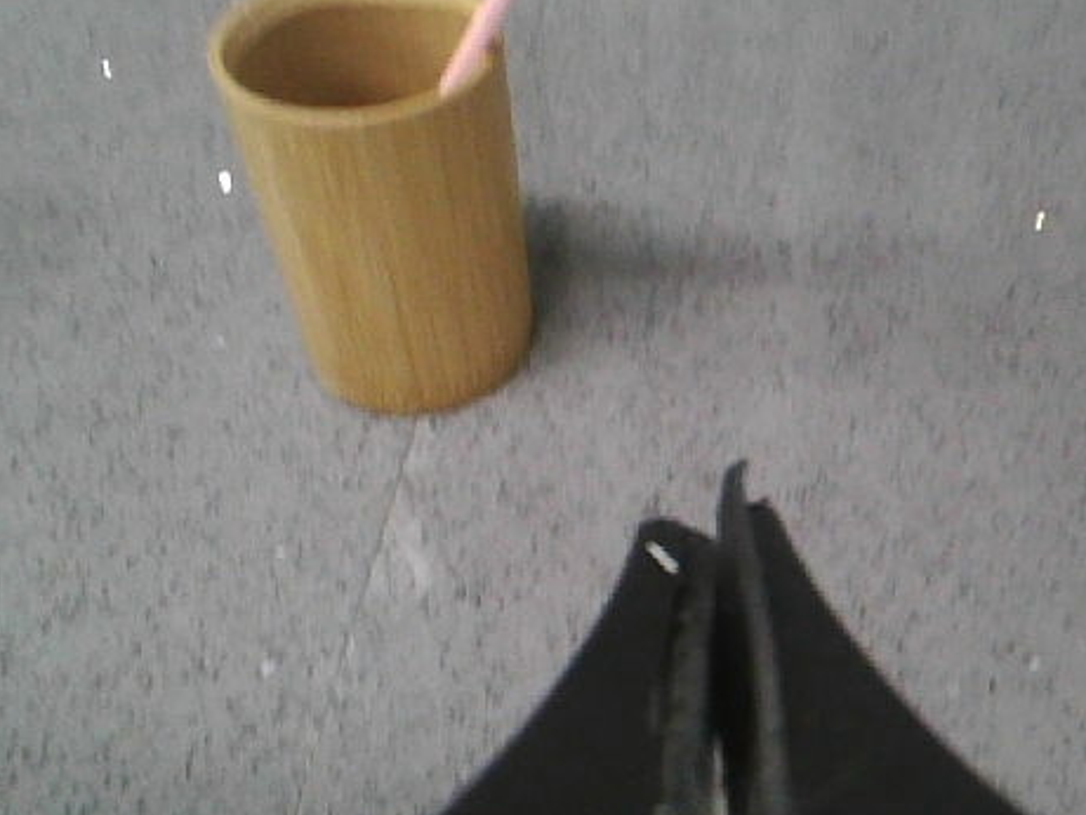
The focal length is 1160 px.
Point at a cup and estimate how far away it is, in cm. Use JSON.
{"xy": [385, 184], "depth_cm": 32.4}
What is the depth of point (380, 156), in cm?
31.7
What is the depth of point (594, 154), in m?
0.500
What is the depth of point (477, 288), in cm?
37.0
